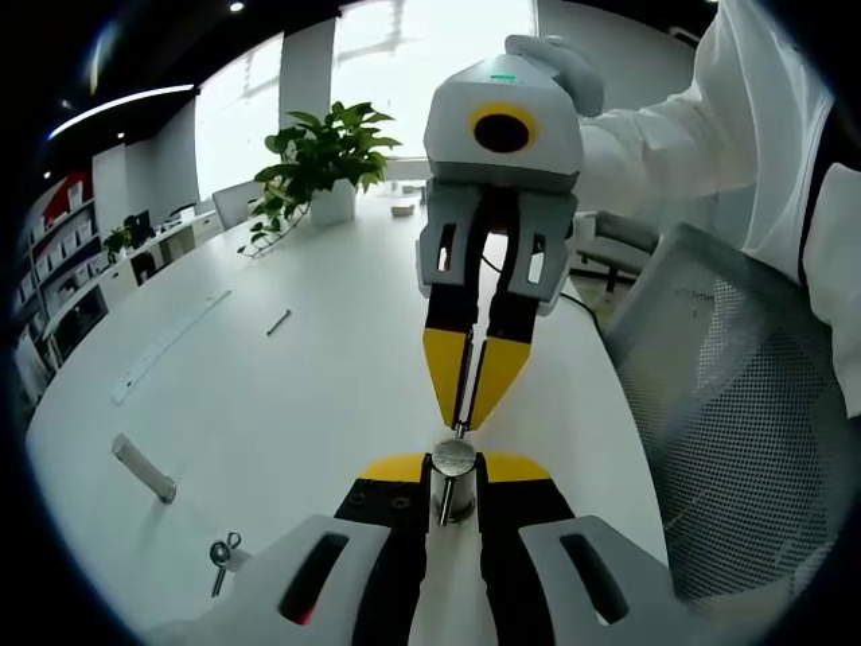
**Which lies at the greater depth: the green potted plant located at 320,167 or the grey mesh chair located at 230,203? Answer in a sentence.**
When the green potted plant located at 320,167 and the grey mesh chair located at 230,203 are compared by camera distance, the farther is the grey mesh chair.

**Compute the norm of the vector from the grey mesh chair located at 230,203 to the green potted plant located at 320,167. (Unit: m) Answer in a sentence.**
The 3D distance between the grey mesh chair located at 230,203 and the green potted plant located at 320,167 comes to 1.033 m.

